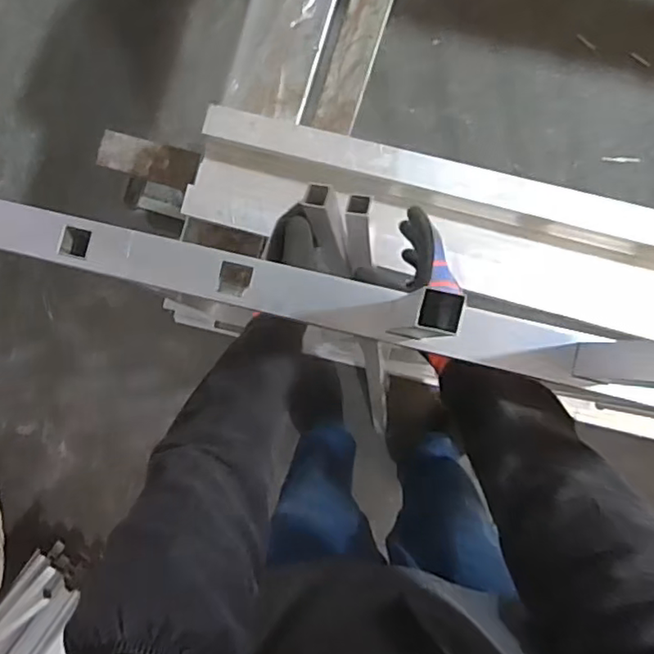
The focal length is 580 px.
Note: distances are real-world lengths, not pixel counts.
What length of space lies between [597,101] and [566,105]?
58 mm

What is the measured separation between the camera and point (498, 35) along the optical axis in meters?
1.376

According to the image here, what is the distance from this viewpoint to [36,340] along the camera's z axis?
53.98 inches

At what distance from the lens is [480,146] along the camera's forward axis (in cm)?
142.5

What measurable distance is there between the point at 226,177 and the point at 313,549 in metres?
0.474

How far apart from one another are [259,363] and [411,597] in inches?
11.47

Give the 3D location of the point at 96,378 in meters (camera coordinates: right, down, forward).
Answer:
(-0.597, 0.130, 1.423)

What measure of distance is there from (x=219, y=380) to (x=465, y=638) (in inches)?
12.50

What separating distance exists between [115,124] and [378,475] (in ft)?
3.494

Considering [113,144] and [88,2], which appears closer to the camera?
[113,144]

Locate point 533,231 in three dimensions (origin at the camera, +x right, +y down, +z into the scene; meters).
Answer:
(0.249, -0.126, 0.787)

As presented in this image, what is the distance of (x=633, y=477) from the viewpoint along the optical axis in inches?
61.11

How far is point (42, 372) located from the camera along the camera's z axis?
1393mm

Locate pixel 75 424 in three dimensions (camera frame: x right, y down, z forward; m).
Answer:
(-0.654, 0.248, 1.426)

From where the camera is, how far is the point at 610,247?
797 millimetres

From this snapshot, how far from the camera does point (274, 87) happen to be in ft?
2.581

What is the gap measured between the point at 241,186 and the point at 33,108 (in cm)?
93.2

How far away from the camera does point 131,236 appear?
45.3 cm

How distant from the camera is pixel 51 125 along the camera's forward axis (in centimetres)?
134.8
